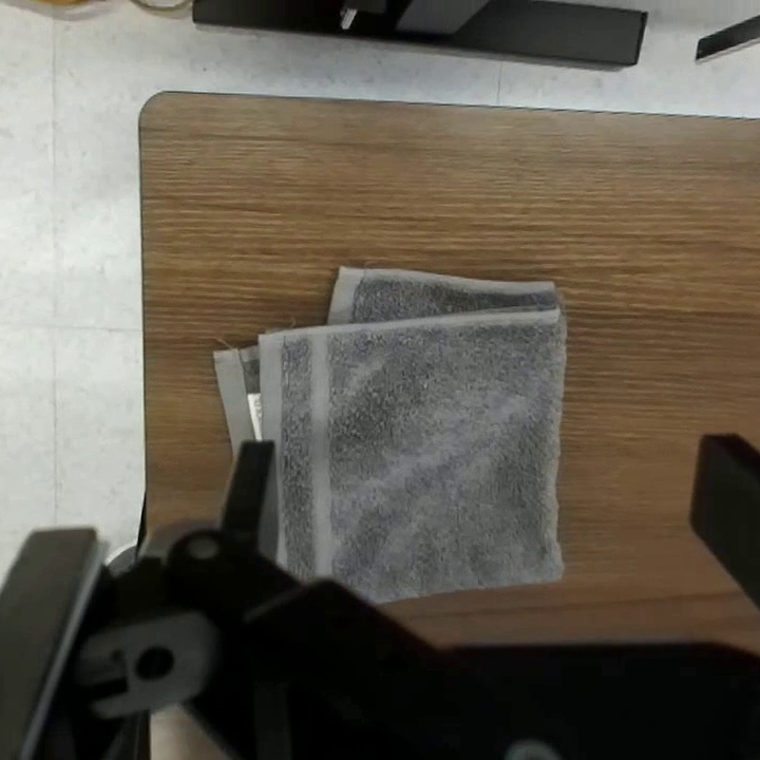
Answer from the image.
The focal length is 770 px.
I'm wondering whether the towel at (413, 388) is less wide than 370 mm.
yes
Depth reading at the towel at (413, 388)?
411 mm
